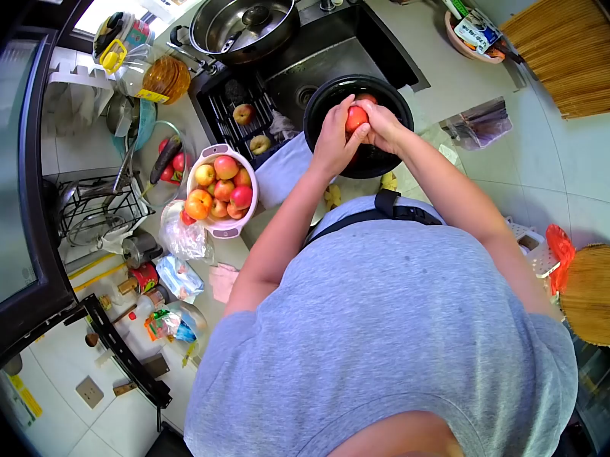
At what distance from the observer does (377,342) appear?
0.164 m

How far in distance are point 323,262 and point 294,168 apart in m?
0.455

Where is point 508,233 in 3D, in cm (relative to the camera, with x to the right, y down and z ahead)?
(29.1, 0.8, 24.1)

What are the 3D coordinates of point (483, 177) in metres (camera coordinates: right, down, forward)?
(1.037, -0.300, 1.056)

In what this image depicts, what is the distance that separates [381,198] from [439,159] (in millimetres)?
115

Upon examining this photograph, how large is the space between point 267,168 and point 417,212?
1.465 feet

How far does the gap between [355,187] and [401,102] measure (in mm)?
915

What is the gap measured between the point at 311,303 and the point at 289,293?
0.027 m

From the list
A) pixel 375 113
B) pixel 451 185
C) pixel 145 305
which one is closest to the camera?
pixel 451 185

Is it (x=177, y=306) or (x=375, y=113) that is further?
(x=177, y=306)

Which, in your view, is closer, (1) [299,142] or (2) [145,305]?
(1) [299,142]

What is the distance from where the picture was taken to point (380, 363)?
151 mm

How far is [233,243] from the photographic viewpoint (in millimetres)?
752

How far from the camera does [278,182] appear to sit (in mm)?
646

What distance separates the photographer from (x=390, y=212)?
326 millimetres

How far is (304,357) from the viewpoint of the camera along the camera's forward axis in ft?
0.540

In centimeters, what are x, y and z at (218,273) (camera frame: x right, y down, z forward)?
(-29.9, 15.3, 75.5)

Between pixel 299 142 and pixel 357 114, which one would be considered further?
pixel 299 142

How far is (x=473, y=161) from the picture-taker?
41.72 inches

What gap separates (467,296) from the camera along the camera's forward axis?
6.20 inches

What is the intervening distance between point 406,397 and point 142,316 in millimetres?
914

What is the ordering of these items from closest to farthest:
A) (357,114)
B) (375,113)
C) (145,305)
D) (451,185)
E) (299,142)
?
(451,185), (375,113), (357,114), (299,142), (145,305)

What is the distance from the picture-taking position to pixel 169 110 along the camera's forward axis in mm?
653
